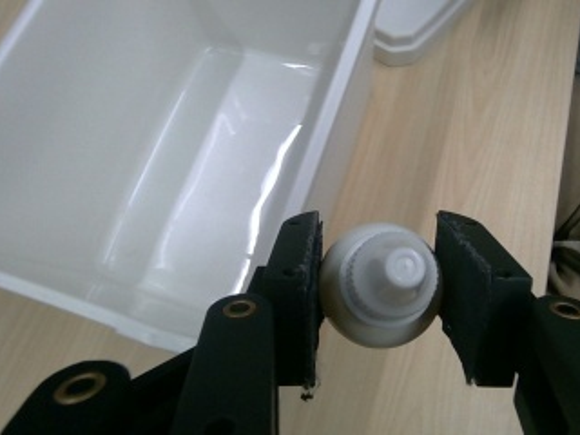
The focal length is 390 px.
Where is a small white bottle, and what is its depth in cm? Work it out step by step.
Pixel: (381, 287)
Edges: (381, 223), (381, 347)
Size in pixels = 347 − 223 = 124 px
True size ≈ 2.8 cm
Depth = focal length × true size / size in pixels = 390 × 2.8 / 124 = 8.8 cm
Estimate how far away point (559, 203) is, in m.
0.410
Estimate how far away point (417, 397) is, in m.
0.257
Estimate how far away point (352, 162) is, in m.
0.309
